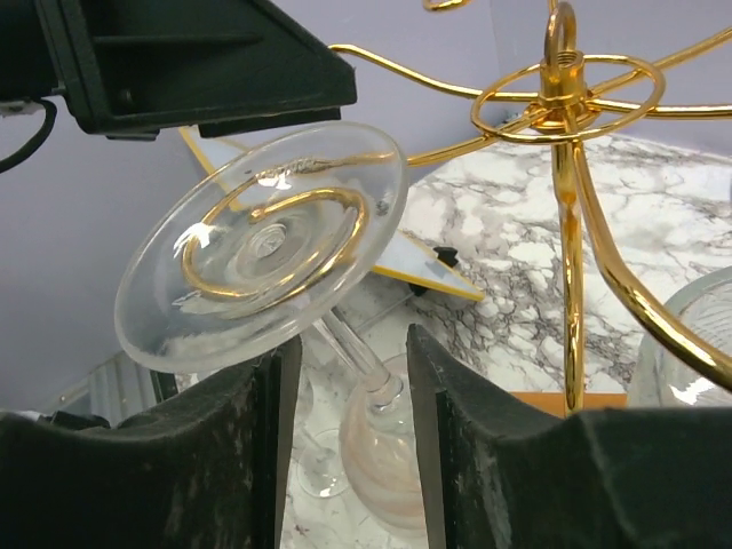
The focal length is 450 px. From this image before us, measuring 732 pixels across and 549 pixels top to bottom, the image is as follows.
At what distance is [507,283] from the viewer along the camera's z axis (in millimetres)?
518

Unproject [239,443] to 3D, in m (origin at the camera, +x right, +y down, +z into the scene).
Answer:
(-0.023, 0.029, 0.078)

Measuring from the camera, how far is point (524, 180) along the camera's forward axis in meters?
0.645

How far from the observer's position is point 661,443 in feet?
0.101

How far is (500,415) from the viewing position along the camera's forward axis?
0.241 feet

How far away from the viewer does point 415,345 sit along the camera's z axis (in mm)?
121

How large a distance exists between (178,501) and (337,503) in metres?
0.387

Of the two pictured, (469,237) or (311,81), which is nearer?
(311,81)

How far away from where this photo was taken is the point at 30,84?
0.168m

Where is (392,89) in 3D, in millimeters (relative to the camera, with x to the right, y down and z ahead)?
(37, -294, 699)

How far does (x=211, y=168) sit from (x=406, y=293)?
26.9 centimetres

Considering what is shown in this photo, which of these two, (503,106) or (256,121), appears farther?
(503,106)

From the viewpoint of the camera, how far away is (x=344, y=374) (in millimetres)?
507

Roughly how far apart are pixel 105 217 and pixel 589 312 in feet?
1.938

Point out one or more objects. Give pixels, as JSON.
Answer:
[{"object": "wine glass rack", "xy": [563, 126]}]

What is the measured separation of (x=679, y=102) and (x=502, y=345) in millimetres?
399

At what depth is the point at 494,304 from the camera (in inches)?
19.74

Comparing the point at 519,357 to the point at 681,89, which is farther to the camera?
the point at 681,89
